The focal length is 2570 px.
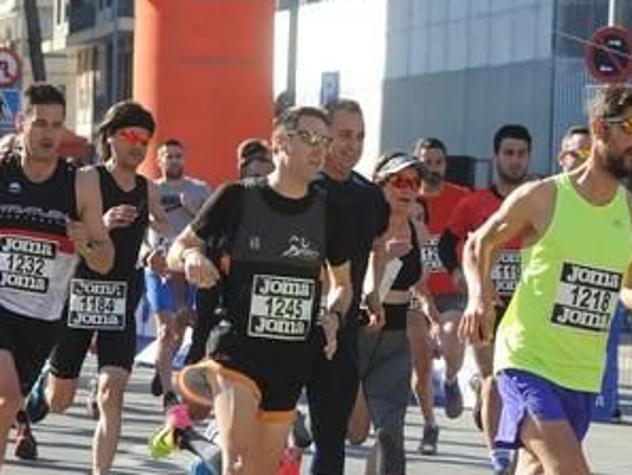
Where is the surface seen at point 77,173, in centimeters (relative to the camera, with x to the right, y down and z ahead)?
(-101, -27, 1091)

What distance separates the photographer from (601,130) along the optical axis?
900 centimetres

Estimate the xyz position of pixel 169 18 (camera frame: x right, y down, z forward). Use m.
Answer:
(-1.36, -2.03, 23.84)

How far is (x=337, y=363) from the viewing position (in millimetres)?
10392

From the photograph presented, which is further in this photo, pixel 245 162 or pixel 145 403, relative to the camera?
pixel 145 403

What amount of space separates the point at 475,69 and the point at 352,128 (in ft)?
101

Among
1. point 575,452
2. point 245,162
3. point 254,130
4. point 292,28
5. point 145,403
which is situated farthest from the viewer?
point 292,28

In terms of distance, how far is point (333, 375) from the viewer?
10296mm

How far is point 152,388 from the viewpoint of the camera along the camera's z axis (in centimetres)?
1955

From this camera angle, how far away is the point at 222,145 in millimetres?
23850

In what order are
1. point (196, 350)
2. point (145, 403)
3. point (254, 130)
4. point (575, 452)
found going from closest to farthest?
point (575, 452), point (196, 350), point (145, 403), point (254, 130)

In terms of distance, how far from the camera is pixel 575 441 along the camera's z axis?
8831 mm

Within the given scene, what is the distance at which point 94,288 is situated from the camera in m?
12.3

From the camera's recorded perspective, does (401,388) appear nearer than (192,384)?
No

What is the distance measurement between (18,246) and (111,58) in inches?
2644

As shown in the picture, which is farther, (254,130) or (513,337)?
(254,130)

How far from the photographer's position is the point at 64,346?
12063 mm

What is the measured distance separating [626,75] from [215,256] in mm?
13670

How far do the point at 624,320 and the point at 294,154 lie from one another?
16.9 m

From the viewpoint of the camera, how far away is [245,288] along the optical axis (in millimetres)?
9363

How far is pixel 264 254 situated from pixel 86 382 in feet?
39.2

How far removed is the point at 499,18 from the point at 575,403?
32.0 meters

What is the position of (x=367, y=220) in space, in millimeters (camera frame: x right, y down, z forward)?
(202, -67, 10192)
